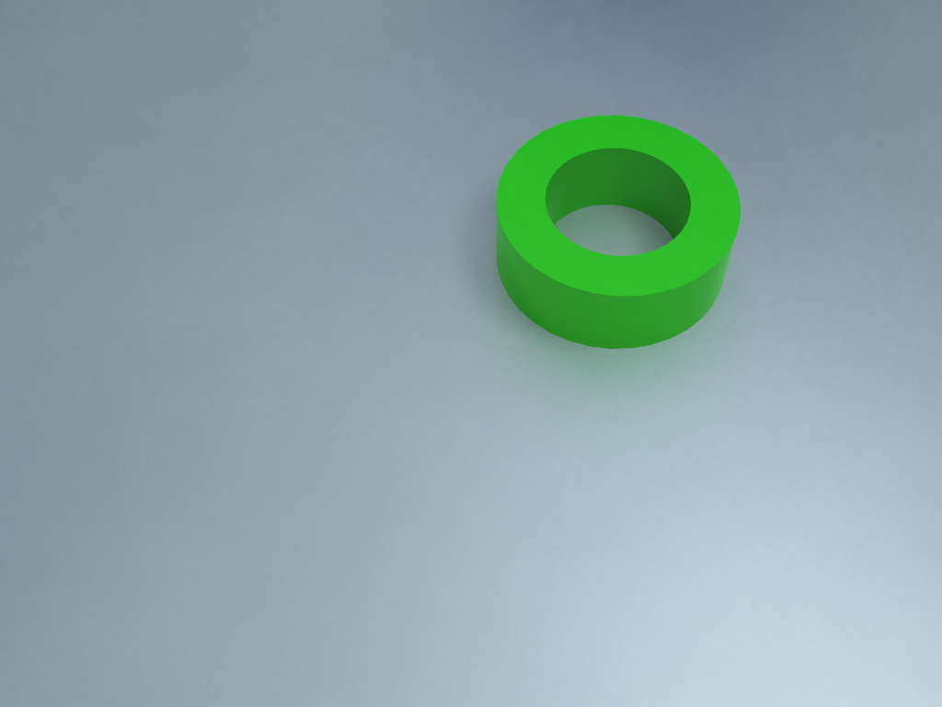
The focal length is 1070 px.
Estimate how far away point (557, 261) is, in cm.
22.7
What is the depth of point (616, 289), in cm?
22.2
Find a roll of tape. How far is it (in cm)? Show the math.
Location: (629, 179)
Endpoints: (497, 231), (737, 231)
Size in the image = 737 - 497 = 240 px
Actual size: about 5.2 cm
Distance from the camera = focal length * actual size / size in the image = 1070 * 5.2 / 240 = 23.2 cm
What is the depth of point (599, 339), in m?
0.235
